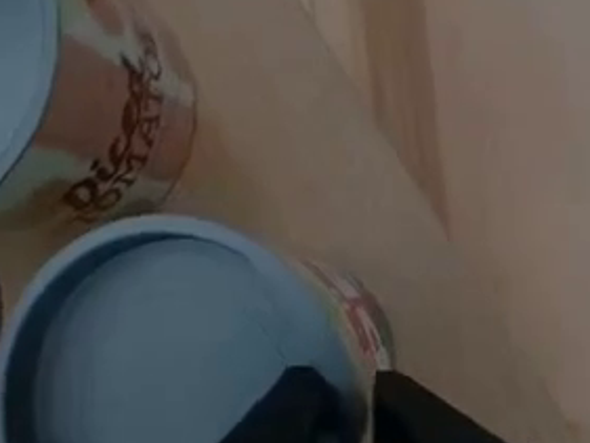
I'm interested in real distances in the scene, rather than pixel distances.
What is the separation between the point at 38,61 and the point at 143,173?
4.1 centimetres

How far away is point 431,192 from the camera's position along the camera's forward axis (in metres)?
0.298

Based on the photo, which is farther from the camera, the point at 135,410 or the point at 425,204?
the point at 425,204

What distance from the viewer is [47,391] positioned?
0.114 m

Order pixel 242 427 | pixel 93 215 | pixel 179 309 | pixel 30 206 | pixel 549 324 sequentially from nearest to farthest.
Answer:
pixel 242 427
pixel 179 309
pixel 30 206
pixel 93 215
pixel 549 324

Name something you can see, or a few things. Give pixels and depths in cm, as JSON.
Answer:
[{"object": "can", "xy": [171, 372], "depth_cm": 10.9}]

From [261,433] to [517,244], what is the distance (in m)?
0.230

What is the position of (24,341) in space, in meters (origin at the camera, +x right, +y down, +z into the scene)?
(-0.045, 0.020, 0.112)

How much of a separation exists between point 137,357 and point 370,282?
0.064 metres

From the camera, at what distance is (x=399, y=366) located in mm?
152

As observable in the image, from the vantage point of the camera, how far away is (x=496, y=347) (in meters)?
0.147

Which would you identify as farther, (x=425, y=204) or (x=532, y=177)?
(x=532, y=177)

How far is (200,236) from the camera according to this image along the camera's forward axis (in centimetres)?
10.7

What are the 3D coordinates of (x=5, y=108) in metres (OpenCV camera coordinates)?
(-0.052, -0.020, 0.125)

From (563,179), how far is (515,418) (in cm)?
16.5

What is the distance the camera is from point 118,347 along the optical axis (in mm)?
112

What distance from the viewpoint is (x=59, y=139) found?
126 millimetres

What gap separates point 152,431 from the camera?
0.357ft
